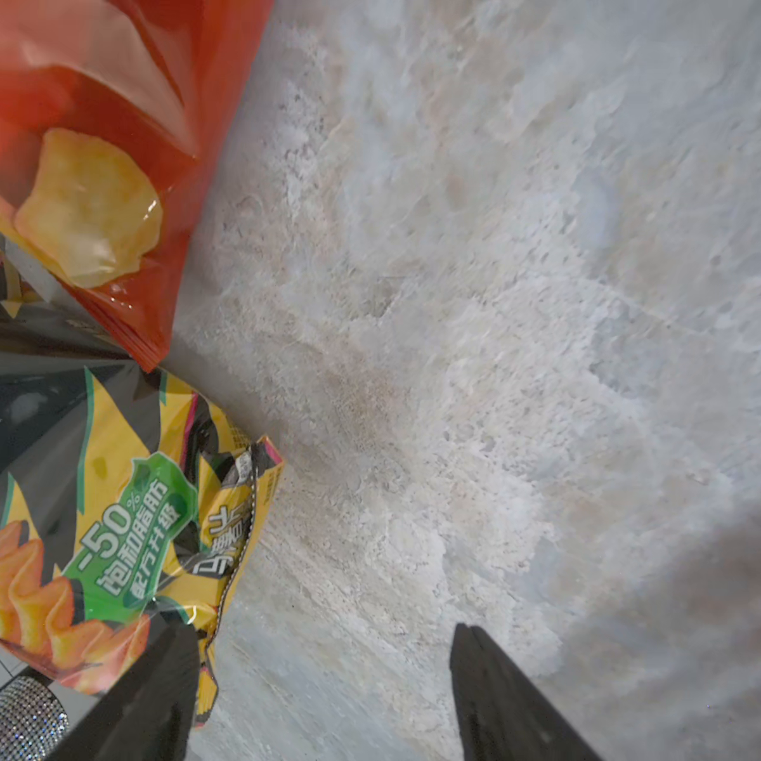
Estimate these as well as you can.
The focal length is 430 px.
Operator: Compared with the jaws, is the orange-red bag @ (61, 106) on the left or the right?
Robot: left
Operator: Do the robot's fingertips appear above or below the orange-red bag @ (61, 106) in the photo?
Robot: below
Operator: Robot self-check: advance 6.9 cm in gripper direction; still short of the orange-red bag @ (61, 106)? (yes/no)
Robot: no
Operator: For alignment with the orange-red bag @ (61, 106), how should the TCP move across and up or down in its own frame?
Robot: left by 6.0 cm, then up by 9.9 cm
